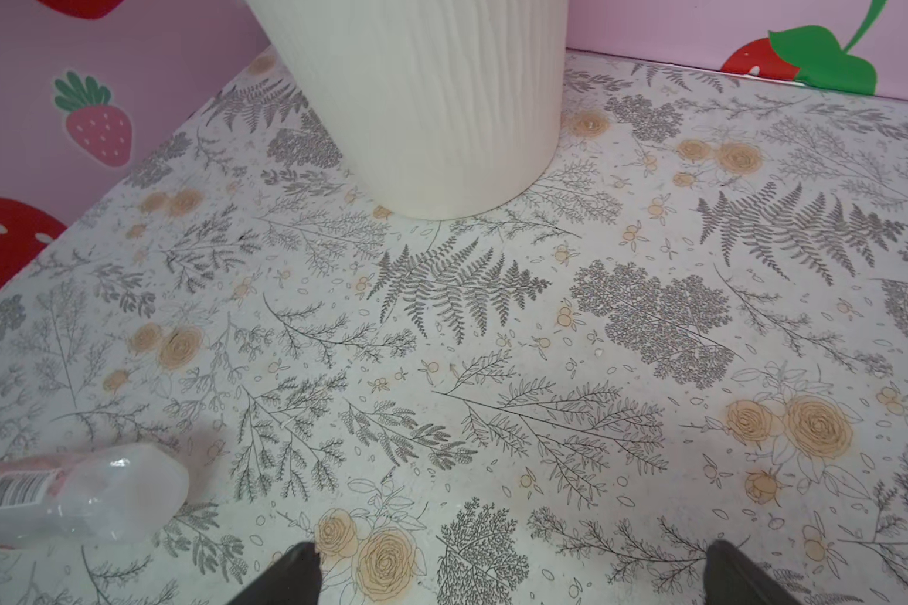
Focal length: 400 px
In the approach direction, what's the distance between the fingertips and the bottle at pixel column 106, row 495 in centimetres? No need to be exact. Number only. 11
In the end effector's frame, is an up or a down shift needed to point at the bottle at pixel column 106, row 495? down
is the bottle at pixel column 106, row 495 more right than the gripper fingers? No.
